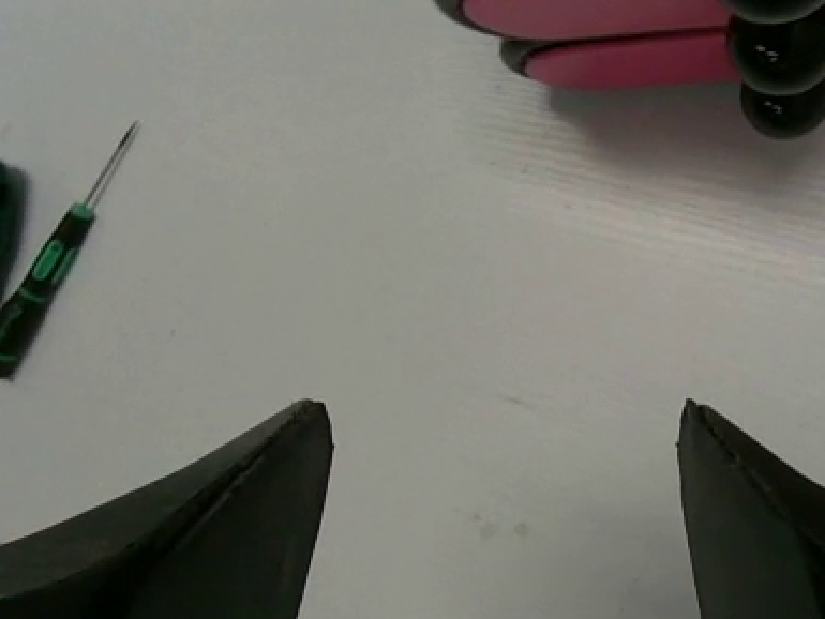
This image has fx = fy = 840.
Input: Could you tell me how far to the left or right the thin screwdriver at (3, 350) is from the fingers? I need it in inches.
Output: 10.2 in left
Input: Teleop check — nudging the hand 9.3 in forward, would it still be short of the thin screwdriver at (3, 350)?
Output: no
